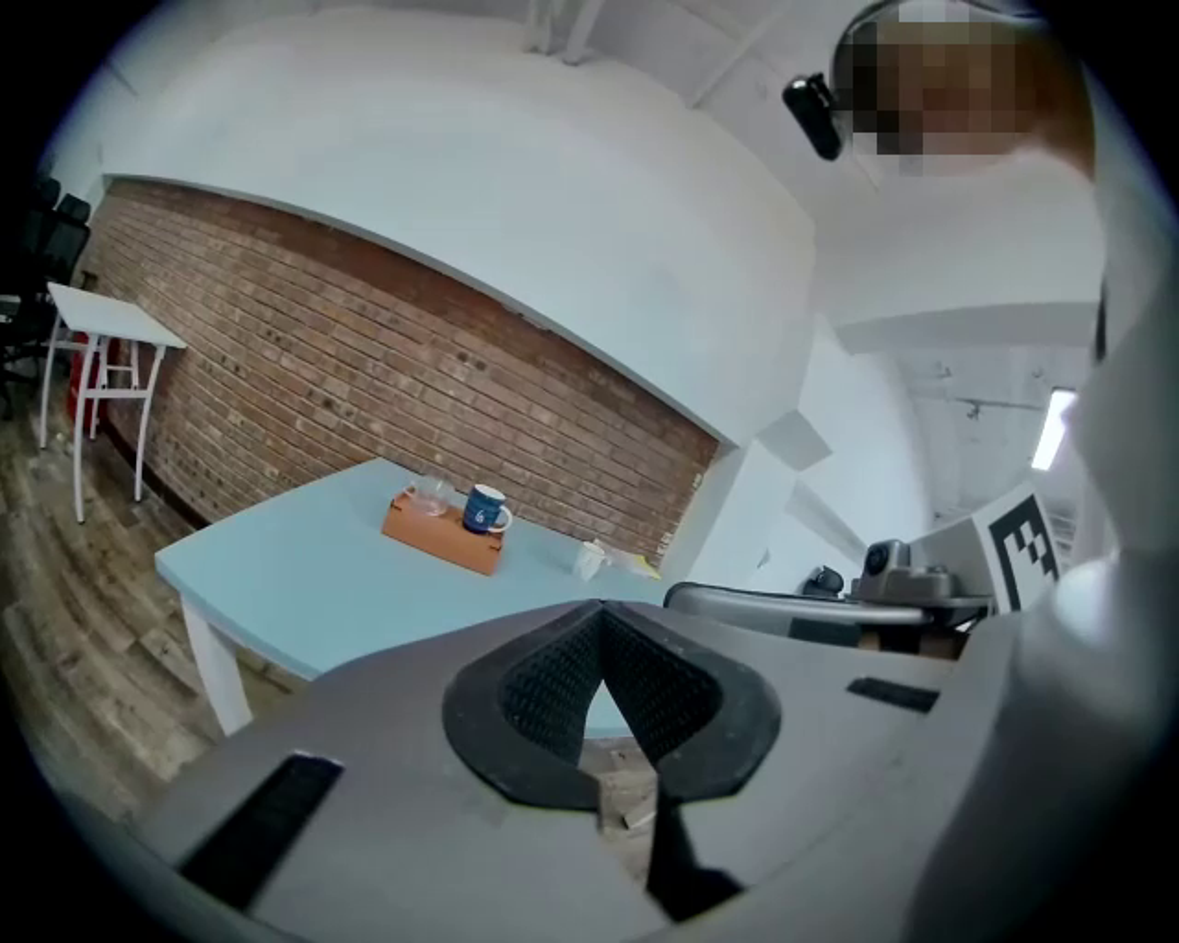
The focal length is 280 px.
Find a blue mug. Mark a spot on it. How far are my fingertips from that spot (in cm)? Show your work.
Where the fingertips would meet: at (614, 597), depth ≈ 11.0 cm
Blue mug: at (485, 501), depth ≈ 53.7 cm
Forward = object depth - fingertip depth = 53.7 - 11.0 = 42.7 cm
Right of the fingertips ≈ -23.0 cm
Down from the fingertips ≈ 1.1 cm
Distance = sqrt(forward^2 + right^2 + down^2) = sqrt(42.7^2 + (-23.0)^2 + 1.1^2) = 48.5 cm
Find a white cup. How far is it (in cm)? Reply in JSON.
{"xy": [592, 555], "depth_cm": 72.6}
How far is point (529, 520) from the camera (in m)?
1.026
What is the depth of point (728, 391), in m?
1.057
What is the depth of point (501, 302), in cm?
86.5
